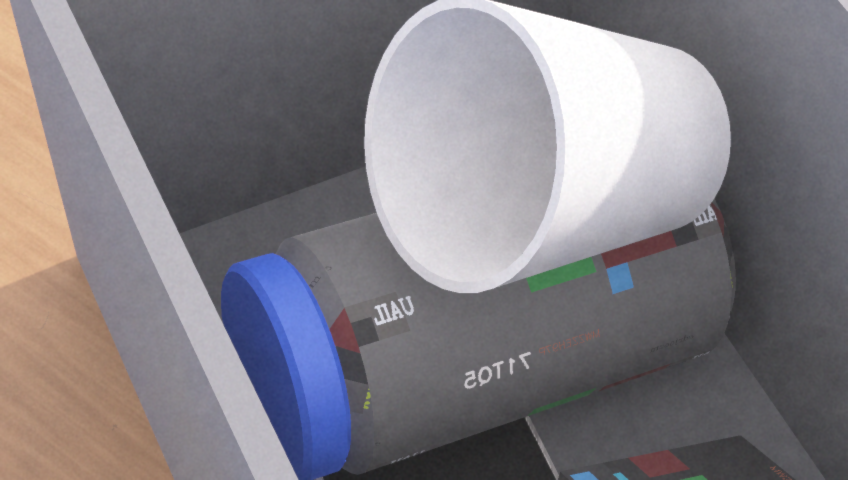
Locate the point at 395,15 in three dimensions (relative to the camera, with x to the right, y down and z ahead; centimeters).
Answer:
(-1.0, -7.5, 55.0)

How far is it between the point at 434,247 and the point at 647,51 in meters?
0.080

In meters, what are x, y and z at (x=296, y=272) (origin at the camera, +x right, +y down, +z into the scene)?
(-0.037, 0.009, 0.476)

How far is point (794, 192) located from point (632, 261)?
0.052m

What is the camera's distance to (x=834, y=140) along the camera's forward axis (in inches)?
18.01

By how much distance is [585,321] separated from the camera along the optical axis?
491 millimetres

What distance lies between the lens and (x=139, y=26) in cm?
50.1

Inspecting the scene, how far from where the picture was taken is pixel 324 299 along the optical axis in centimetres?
47.0

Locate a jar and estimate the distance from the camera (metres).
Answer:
(451, 358), 0.475 metres

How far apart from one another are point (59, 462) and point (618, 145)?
0.226 m

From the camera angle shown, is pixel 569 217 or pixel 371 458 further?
pixel 371 458

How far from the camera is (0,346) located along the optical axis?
1.847 feet

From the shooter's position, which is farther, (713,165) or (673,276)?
(673,276)

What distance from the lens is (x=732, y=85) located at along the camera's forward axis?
0.501m

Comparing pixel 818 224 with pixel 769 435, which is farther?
pixel 769 435

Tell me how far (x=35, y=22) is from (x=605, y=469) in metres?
0.205

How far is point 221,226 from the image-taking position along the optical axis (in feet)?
1.938

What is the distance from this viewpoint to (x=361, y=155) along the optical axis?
1.975 feet
